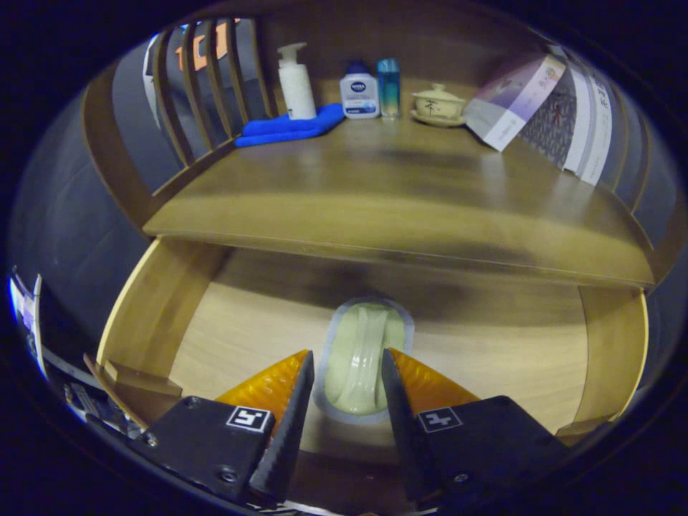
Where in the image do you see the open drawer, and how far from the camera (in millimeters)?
(502, 344), 167 millimeters

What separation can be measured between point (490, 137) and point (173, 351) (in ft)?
1.54

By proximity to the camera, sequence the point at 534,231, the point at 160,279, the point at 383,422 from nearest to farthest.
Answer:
the point at 534,231, the point at 383,422, the point at 160,279

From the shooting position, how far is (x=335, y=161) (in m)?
0.19

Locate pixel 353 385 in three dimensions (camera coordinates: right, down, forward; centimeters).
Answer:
(0.6, 10.8, 14.5)

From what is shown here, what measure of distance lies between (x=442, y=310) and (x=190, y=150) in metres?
0.36

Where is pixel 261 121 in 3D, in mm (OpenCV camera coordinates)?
(-125, -233, 268)

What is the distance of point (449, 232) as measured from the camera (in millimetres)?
116

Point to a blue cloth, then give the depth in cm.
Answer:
(294, 125), 25.7 cm

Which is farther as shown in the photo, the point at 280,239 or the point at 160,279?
the point at 160,279

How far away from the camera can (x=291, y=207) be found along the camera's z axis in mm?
149

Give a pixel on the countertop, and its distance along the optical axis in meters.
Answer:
(401, 193), 0.145 meters

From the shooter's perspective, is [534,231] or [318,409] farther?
[318,409]

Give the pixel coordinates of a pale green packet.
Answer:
(362, 358)

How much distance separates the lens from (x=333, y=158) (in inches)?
7.82

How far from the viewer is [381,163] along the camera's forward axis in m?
0.18

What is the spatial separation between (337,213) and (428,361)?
0.16 m

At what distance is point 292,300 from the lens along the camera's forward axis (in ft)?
0.77

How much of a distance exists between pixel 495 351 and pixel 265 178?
0.926 feet

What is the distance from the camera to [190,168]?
215 mm

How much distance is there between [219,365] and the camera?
0.610 ft
